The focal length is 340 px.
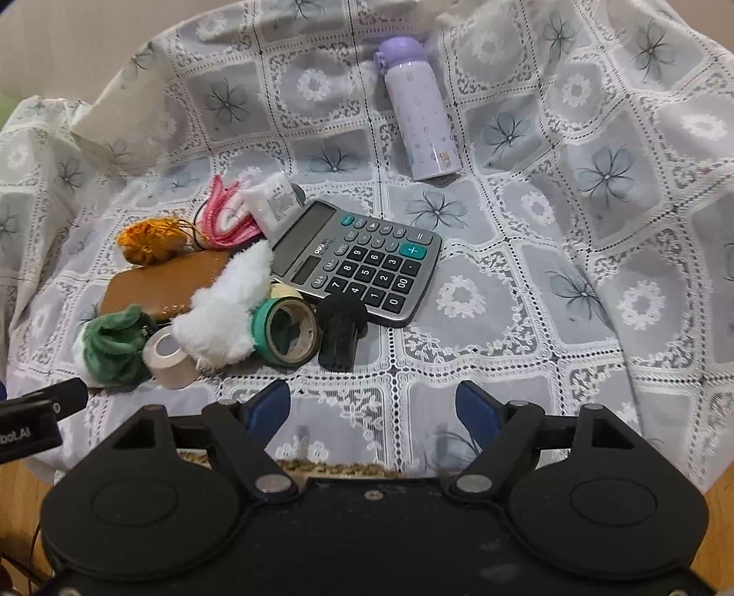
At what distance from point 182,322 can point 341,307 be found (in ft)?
0.386

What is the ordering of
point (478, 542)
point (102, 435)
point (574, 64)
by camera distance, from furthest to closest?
point (574, 64)
point (102, 435)
point (478, 542)

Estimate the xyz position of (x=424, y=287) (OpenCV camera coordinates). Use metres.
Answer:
(0.040, -0.012, 0.282)

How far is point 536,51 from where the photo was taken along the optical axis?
321mm

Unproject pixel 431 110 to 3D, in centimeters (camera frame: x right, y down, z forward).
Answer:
(6.5, -22.6, 35.9)

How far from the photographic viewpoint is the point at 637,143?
0.216 metres

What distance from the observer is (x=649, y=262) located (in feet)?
0.738

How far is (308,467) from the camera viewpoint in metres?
0.197

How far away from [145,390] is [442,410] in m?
0.230

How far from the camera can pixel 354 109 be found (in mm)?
403

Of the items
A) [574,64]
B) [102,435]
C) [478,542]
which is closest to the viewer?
[478,542]

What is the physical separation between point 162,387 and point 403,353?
0.191 metres

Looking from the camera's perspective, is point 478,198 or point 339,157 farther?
point 339,157

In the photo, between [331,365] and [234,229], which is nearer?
[331,365]

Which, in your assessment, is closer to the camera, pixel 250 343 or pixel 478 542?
pixel 478 542

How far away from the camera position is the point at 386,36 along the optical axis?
0.346 meters

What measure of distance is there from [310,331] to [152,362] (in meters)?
0.127

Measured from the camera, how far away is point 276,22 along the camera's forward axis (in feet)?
1.028

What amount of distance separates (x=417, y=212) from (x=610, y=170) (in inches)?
8.31

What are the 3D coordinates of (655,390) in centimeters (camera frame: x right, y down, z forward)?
(21.0, 6.7, 18.8)

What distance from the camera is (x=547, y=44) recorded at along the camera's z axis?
1.034 feet

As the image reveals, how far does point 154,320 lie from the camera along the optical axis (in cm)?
26.2

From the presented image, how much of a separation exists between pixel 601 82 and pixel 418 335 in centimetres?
33.5
